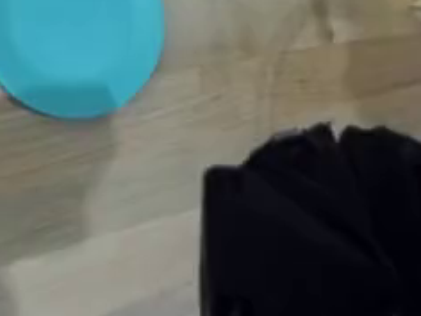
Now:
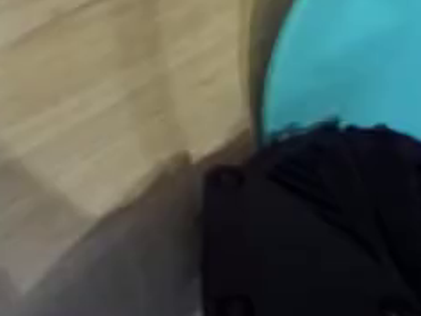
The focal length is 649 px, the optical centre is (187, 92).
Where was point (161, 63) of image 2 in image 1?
out of view
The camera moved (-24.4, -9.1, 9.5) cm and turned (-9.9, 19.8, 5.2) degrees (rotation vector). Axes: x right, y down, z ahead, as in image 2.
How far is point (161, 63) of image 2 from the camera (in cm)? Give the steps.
Same point in image 1: out of view, so can't triangulate
Depth by eye ≈ 15.2 cm
